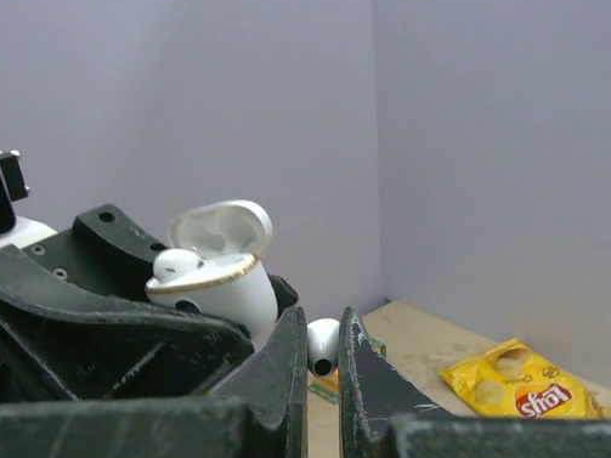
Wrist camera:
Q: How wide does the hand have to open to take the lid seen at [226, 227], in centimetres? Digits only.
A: 1.9
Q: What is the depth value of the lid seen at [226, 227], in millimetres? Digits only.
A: 179
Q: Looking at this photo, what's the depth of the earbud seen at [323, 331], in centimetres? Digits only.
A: 12.7
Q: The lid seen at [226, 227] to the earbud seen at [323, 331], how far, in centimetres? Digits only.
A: 7.1
